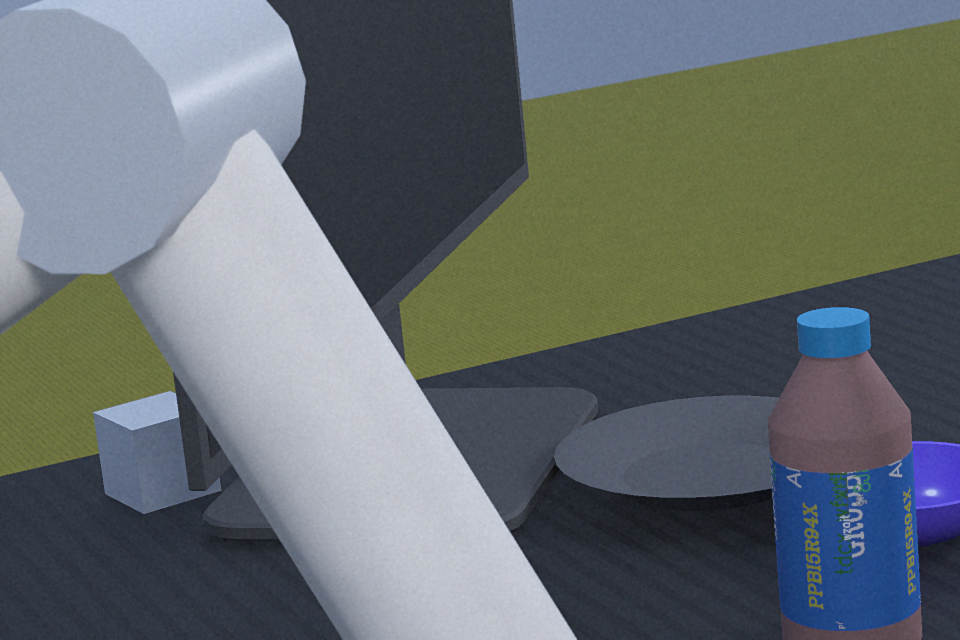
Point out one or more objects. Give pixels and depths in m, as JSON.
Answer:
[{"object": "cube", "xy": [145, 454], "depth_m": 1.316}, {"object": "plate", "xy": [677, 453], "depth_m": 1.320}]

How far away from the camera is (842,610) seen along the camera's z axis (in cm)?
104.7

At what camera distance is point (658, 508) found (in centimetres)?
125.5

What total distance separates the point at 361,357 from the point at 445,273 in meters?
4.043

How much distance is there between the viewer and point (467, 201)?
4.758 feet

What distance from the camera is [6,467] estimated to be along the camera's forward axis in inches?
151.55

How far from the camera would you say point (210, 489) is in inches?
52.83

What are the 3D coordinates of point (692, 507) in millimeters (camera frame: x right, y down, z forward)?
(105, 93, 1242)

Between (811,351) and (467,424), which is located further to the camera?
(467,424)

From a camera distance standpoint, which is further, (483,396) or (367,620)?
(483,396)

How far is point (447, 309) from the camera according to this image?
448.1cm

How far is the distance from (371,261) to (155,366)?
10.082 ft

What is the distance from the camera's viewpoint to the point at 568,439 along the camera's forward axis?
1.313 metres

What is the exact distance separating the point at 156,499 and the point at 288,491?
0.651 m

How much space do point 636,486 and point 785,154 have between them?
421.7 cm

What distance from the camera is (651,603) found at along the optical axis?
44.78 inches

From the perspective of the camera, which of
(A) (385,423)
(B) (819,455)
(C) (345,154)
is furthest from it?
(C) (345,154)

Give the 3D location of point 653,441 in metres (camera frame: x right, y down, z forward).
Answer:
(0.092, 0.065, 1.331)
